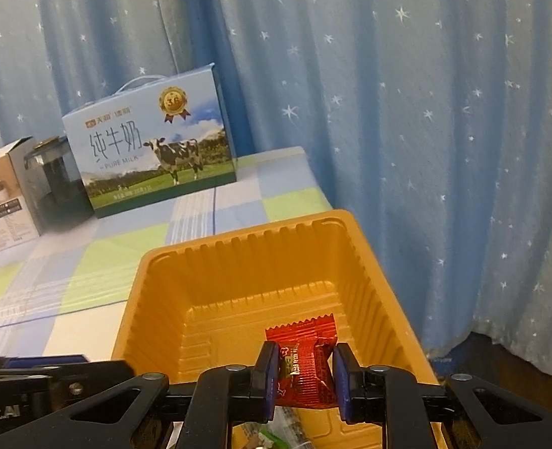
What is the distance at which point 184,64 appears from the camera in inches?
28.29

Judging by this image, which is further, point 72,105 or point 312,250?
point 72,105

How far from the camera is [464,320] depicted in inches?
41.10

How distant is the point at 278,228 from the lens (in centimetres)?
37.3

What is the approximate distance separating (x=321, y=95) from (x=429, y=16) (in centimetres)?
28.2

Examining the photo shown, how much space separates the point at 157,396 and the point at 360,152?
2.536 feet

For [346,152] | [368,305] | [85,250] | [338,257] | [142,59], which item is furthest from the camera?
[346,152]

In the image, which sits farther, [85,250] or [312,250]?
[85,250]

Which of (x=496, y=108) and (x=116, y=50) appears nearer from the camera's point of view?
(x=496, y=108)

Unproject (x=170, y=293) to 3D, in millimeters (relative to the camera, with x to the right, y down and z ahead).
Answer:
(-108, 68, 372)

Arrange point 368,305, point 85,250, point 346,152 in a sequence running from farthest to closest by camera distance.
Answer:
1. point 346,152
2. point 85,250
3. point 368,305

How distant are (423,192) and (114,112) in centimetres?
65.4

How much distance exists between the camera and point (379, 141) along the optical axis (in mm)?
789

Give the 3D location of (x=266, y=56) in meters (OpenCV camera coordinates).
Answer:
(-0.024, -0.348, 0.728)

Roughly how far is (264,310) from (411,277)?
0.68m

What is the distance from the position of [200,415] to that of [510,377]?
4.117ft

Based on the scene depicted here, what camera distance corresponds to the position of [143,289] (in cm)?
32.8

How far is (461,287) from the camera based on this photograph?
3.200 feet

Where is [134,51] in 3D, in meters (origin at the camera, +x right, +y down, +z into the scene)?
(-0.298, -0.364, 0.689)

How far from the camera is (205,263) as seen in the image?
14.84 inches

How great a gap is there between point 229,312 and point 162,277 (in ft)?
0.25

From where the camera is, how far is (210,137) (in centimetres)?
62.0

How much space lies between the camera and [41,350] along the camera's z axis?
36.9cm
